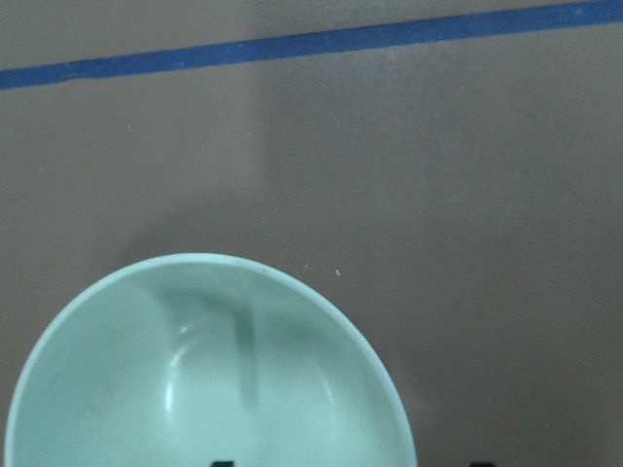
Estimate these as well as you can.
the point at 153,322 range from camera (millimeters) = 175
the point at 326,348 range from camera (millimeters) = 180
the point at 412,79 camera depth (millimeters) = 187
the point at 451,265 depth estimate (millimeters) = 181
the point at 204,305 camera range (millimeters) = 180
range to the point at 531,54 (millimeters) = 180
